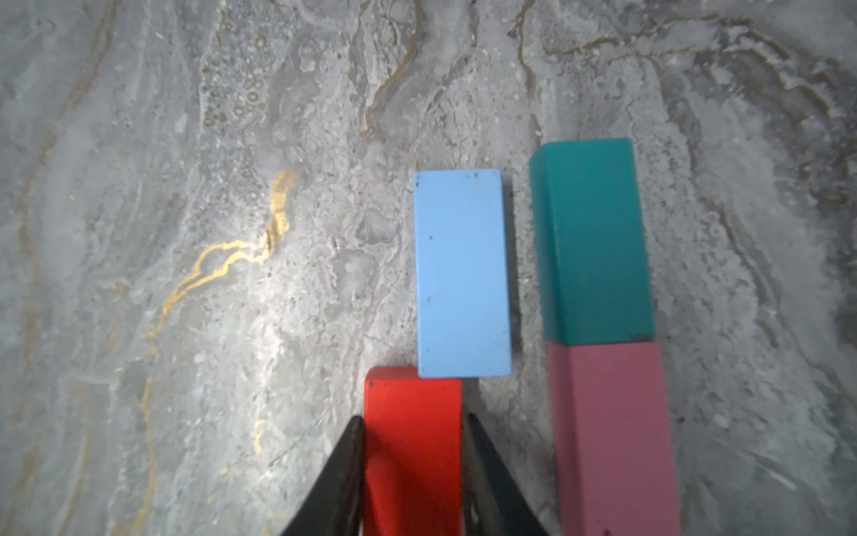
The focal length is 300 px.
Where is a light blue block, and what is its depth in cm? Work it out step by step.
Pixel: (462, 283)
Opposite edges: (416, 275), (507, 272)
Size in pixels = sqrt((507 - 416)**2 + (275 - 272)**2) = 91 px
Actual size ~ 2.7 cm
Depth = focal length * actual size / size in pixels = 300 * 2.7 / 91 = 8.9 cm
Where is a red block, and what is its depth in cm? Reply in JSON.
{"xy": [412, 408], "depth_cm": 8.5}
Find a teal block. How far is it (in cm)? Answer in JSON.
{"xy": [590, 237], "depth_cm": 9.0}
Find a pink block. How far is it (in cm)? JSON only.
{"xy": [608, 391], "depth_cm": 8.7}
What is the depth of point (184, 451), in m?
0.097
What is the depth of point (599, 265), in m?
0.089
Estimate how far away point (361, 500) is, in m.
0.083
